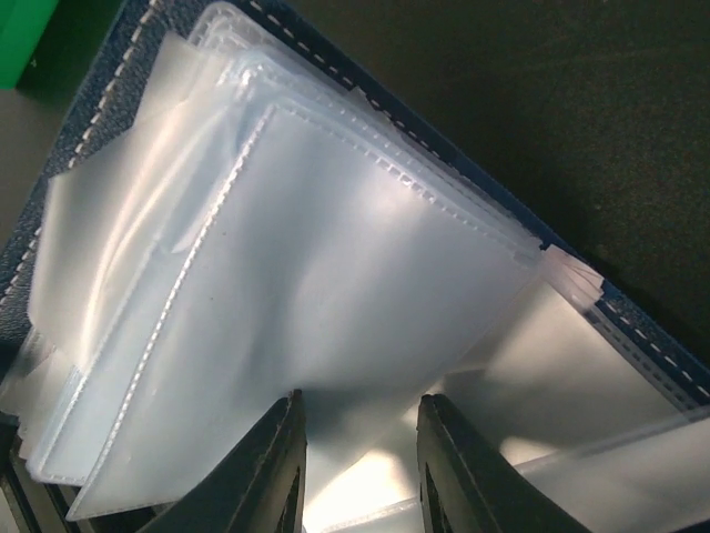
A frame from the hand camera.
Estimate the distance between the camera and the spot at (411, 337).
about 87 millimeters

Please determine how far apart the spot at (58, 423) and the spot at (314, 41) are.
about 80 millimeters

What is the depth value of the spot at (314, 41)?
about 69 millimeters

Please tell me the depth of the spot at (550, 56) as seen from the camera.
about 89 millimeters

Work out how far the spot at (695, 218) is from the camera's viewpoint.
about 75 millimeters

